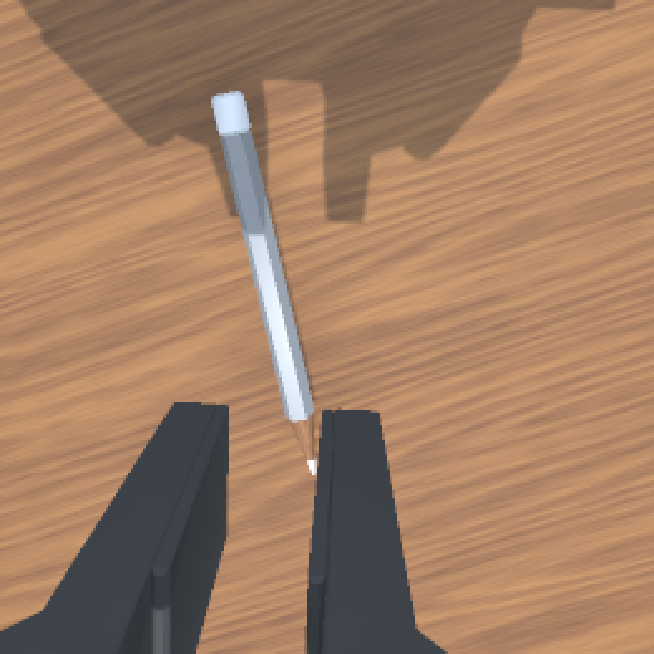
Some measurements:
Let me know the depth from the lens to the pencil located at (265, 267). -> about 7.6 inches
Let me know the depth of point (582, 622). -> about 9.3 inches
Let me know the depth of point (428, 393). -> about 8.4 inches
